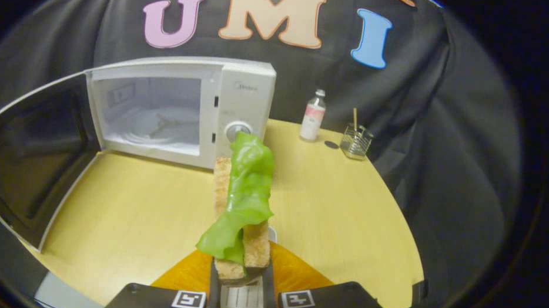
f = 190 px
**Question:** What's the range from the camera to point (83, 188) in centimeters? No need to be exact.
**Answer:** 23

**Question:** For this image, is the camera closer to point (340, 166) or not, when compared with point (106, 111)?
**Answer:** No

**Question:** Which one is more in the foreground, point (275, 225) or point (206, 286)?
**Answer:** point (206, 286)

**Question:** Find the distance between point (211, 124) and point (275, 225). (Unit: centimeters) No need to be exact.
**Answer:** 24

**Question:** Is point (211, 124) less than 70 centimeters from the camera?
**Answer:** Yes

